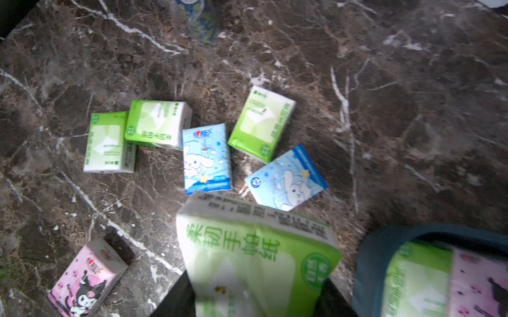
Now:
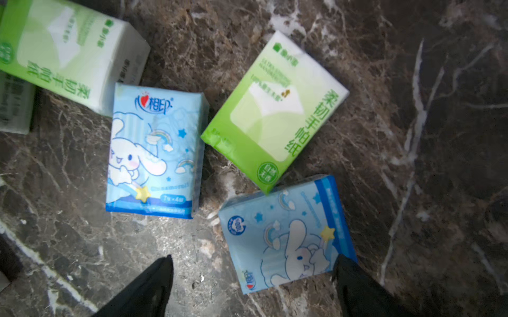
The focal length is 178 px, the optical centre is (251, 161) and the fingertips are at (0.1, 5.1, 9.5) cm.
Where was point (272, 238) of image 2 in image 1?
[276, 183]
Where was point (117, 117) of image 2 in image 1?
[186, 145]
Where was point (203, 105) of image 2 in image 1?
[225, 128]
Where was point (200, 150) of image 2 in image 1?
[228, 152]
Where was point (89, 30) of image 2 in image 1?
[168, 110]
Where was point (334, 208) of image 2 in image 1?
[305, 159]
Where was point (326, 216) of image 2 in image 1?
[301, 164]
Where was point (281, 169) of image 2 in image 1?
[271, 146]
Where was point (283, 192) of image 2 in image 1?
[276, 159]
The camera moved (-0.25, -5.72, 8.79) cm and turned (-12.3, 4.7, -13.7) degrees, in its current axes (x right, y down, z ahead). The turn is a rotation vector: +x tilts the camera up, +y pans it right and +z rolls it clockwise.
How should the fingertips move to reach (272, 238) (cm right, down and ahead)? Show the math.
In image 1: (276, 183)
Lens distortion: small
Corrected for the turn = (276, 183) rotated by (12.3, -4.7, 13.7) degrees = (260, 148)
Parallax in y = 148 - 238 = -90 px
Pixels from centre = 148 - 161 = -13 px
Depth = (focal length * move down - pixels from centre * move ahead) / parallax = (178 * (-5.72) - (-13) * 8.79) / (-90) = (-1018.16 - (-114.27)) / (-90) = -903.89 / (-90) = 10.0 cm
Right of the camera: about 1.2 cm
Down from the camera: about 4.0 cm
Offset = (right, down, depth) - fingertips = (1.2, 4.0, 10.0) - (0.1, 5.1, 9.5) = (1.1, -1.1, 0.5) cm
Would closing now pinch that exact spot? maybe
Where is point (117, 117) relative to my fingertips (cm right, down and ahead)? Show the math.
In image 1: (186, 145)
Lens distortion: small
Corrected for the turn = (186, 145) rotated by (12.3, -4.7, 13.7) degrees = (176, 86)
Parallax in x = 176 - 117 = 59 px
Pixels from centre = 176 - 251 = -75 px
Depth = (focal length * move right - pixels from centre * move ahead) / parallax = (178 * (-0.25) - (-75) * 8.79) / 59 = (-44.5 - (-659.25)) / 59 = 614.75 / 59 = 10.4 cm
Right of the camera: about -7.9 cm
Down from the camera: about -2.4 cm
Offset = (right, down, depth) - fingertips = (-7.9, -2.4, 10.4) - (0.1, 5.1, 9.5) = (-8.0, -7.5, 0.9) cm
Would closing now pinch that exact spot? no
